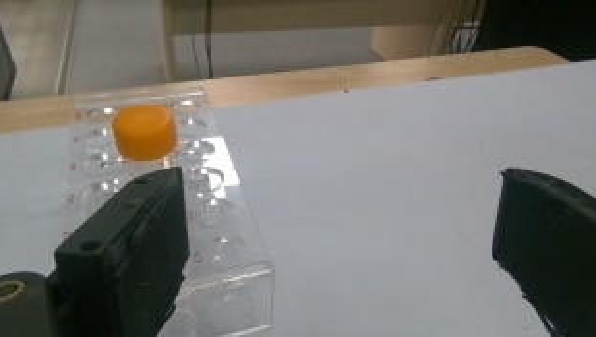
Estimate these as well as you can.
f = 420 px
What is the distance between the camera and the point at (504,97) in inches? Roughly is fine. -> The depth is 18 in.
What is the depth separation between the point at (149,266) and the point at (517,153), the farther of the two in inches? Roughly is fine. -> The point at (517,153) is 12 in farther back.
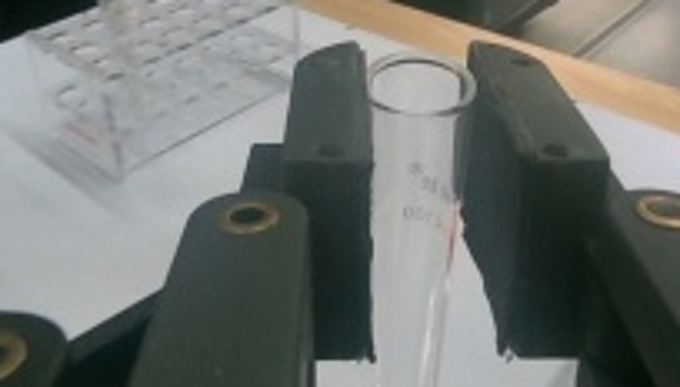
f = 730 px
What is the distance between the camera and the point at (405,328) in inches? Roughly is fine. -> The depth is 5 in.
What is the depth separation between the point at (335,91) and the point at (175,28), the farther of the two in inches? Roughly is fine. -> The point at (175,28) is 14 in farther back.
